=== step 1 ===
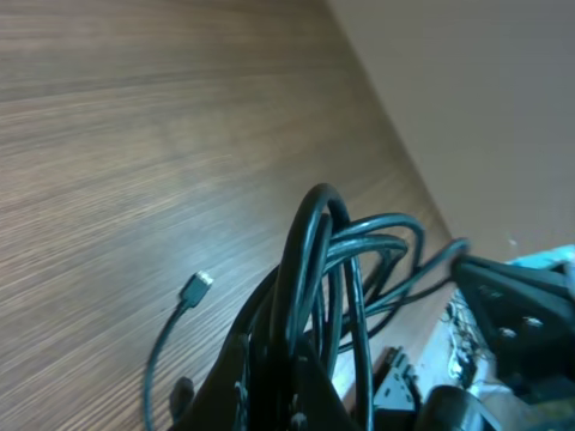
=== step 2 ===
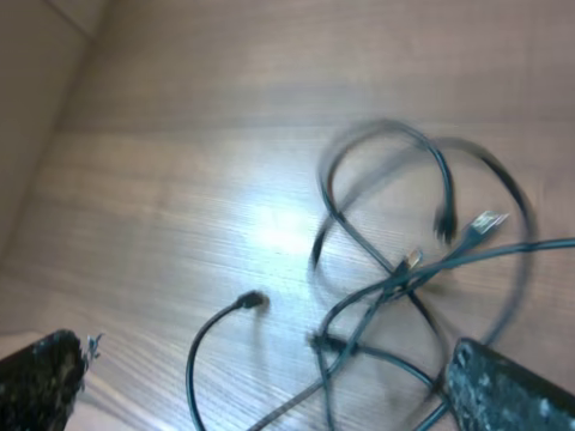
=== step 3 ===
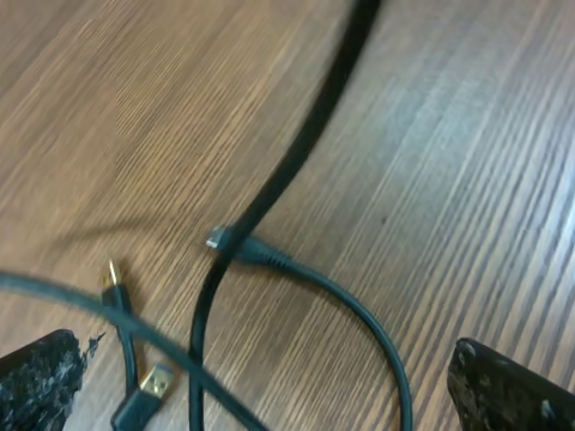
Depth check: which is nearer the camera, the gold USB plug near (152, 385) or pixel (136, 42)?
The gold USB plug near (152, 385)

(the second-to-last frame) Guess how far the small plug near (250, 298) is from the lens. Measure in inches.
Approximately 14.7 inches

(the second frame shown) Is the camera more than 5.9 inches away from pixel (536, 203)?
Yes

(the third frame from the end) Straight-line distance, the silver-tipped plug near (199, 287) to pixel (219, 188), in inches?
Approximately 5.2 inches

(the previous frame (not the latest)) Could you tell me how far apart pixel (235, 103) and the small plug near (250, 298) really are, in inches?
Approximately 8.9 inches

